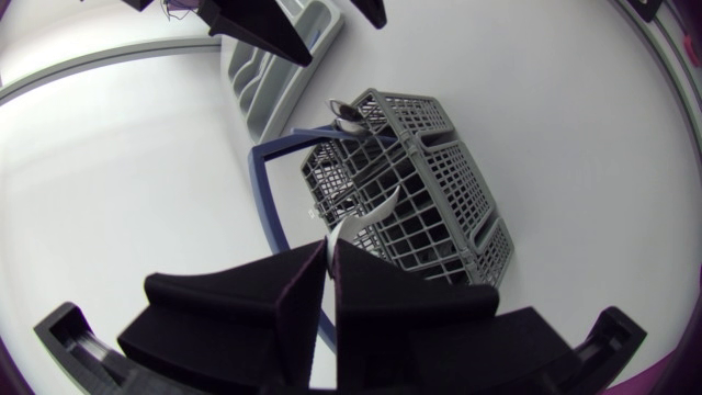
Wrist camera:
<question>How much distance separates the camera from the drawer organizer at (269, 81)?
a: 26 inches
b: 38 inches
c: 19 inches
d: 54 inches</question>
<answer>c</answer>
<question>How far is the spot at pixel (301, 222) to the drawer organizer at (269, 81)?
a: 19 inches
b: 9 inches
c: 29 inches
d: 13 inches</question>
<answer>d</answer>
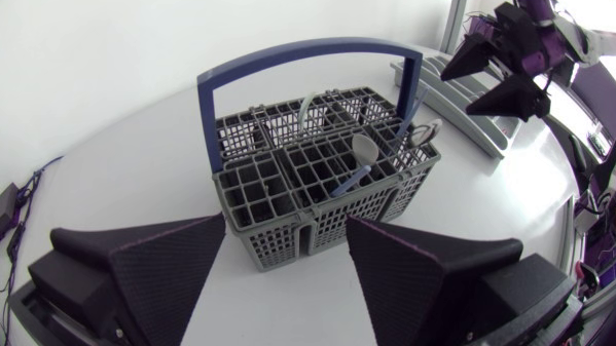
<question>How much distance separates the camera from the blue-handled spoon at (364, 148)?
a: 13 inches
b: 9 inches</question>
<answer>b</answer>
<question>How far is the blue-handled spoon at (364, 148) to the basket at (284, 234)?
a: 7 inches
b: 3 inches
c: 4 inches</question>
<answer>c</answer>
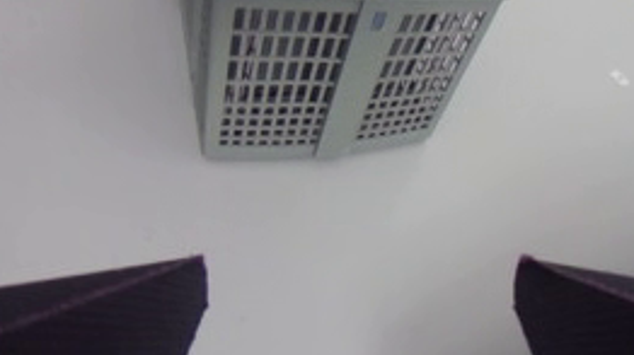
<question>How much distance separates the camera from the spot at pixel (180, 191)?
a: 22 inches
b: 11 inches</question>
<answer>b</answer>
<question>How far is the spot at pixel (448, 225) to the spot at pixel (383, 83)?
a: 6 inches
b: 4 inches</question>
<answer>b</answer>
